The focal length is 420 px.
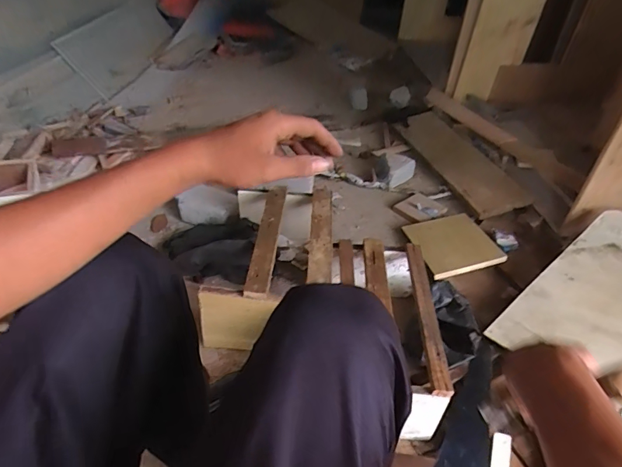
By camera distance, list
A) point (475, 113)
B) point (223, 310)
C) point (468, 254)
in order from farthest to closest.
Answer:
point (475, 113) → point (468, 254) → point (223, 310)

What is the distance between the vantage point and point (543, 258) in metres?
1.118

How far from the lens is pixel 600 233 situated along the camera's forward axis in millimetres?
1051

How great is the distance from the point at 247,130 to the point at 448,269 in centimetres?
79.6

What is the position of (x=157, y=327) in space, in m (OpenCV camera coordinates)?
(-0.158, 0.096, 0.428)

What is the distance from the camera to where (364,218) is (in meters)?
1.296

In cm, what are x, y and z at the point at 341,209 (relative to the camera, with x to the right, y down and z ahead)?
(9.3, -7.5, 129.9)

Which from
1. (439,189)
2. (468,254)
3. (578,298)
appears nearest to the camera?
(578,298)

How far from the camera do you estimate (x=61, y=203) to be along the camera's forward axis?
1.036ft

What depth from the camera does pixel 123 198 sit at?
33.3 centimetres

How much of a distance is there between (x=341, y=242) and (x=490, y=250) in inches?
16.13

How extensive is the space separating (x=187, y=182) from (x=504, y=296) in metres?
0.831

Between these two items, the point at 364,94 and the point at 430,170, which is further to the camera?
the point at 364,94

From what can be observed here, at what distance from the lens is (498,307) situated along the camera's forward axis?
3.120 ft

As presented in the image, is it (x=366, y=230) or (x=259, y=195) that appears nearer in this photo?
(x=259, y=195)

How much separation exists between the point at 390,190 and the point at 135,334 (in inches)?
43.46

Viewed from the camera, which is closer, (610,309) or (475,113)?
(610,309)

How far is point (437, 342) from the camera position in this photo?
733 mm

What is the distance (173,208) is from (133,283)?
85.7cm

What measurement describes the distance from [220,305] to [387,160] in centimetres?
83.1

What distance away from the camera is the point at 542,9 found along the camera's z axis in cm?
170.3

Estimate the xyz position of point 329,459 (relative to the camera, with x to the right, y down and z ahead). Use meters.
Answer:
(0.011, 0.141, 0.261)

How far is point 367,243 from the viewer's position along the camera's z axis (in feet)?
3.079
